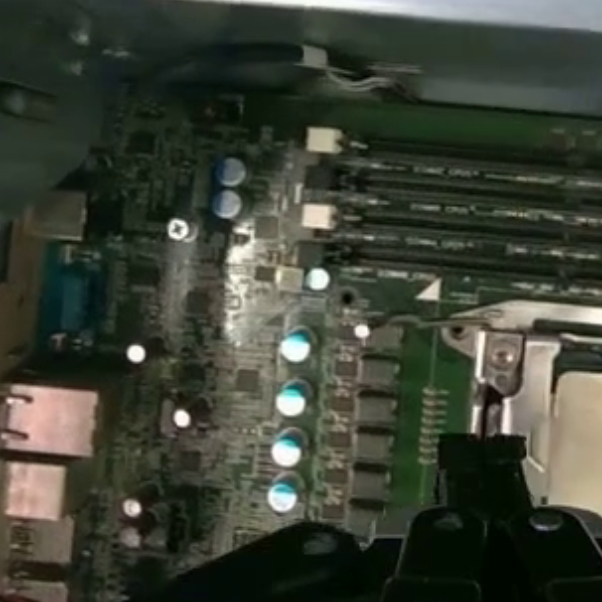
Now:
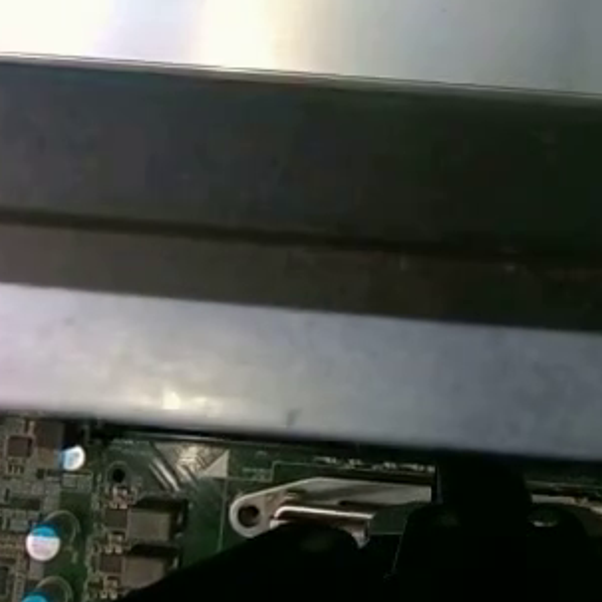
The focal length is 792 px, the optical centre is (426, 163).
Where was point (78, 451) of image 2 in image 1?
[323, 273]
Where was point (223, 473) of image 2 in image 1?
[435, 297]
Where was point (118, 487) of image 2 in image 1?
[348, 308]
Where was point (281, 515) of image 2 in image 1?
[482, 334]
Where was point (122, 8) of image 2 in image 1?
out of view
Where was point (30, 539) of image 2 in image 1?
[285, 344]
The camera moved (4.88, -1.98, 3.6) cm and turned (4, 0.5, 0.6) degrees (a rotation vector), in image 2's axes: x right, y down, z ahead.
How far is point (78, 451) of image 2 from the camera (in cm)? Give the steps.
Match in image 1: (323, 273)
Lens distortion: small
Without the rotation = (323, 273) rotated by (-4, -0.5, -0.6) degrees = (316, 331)
Shift in x = 316 - 78 = 238 px
Pixels from centre = 316 - 426 = -110 px
Depth = (focal length · move right - pixels from centre · move ahead) / shift = (792 · 4.88 - (-110) · 3.6) / 238 = (3864.96 - (-396)) / 238 = 4260.96 / 238 = 17.9 cm
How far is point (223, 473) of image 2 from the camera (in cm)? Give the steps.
Match in image 1: (435, 297)
Lens distortion: small
Without the rotation = (435, 297) rotated by (-4, -0.5, -0.6) degrees = (430, 355)
Shift in x = 430 - 223 = 207 px
Pixels from centre = 430 - 426 = 4 px
Depth = (focal length · move right - pixels from centre · move ahead) / shift = (792 · 4.88 - 4 · 3.6) / 207 = (3864.96 - 14.4) / 207 = 3850.56 / 207 = 18.6 cm
